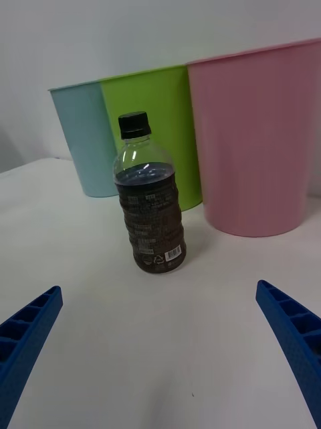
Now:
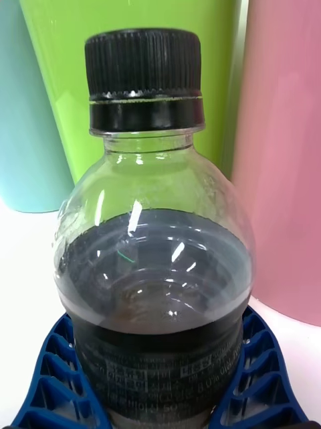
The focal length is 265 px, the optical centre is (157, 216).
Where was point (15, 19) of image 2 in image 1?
[98, 96]
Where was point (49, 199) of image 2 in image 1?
[108, 188]
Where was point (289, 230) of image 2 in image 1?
[214, 181]
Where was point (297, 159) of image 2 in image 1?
[208, 145]
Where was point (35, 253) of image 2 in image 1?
[99, 213]
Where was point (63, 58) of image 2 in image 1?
[116, 112]
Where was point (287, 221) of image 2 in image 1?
[212, 176]
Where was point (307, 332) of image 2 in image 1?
[234, 240]
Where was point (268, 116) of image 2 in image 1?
[197, 129]
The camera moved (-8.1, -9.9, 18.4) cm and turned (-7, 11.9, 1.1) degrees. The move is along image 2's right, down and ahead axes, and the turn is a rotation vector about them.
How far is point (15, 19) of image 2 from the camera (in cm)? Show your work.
In image 1: (98, 96)
Lens distortion: small
Corrected for the turn = (98, 96) rotated by (7, -11.9, -1.1) degrees = (27, 45)
Disparity in y = 45 - 19 = 26 px
Pixels from centre = 45 - 216 = -171 px
Depth = (focal length * move down - pixels from centre * move ahead) / disparity = (265 * (-9.9) - (-171) * 18.4) / 26 = (-2623.5 - (-3146.4)) / 26 = 522.9 / 26 = 20.1 cm
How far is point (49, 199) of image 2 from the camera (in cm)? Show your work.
In image 1: (108, 188)
Lens distortion: small
Corrected for the turn = (108, 188) rotated by (7, -11.9, -1.1) degrees = (45, 153)
Disparity in y = 153 - 199 = -46 px
Pixels from centre = 153 - 216 = -63 px
Depth = (focal length * move down - pixels from centre * move ahead) / disparity = (265 * (-9.9) - (-63) * 18.4) / (-46) = (-2623.5 - (-1159.2)) / (-46) = -1464.3 / (-46) = 31.8 cm
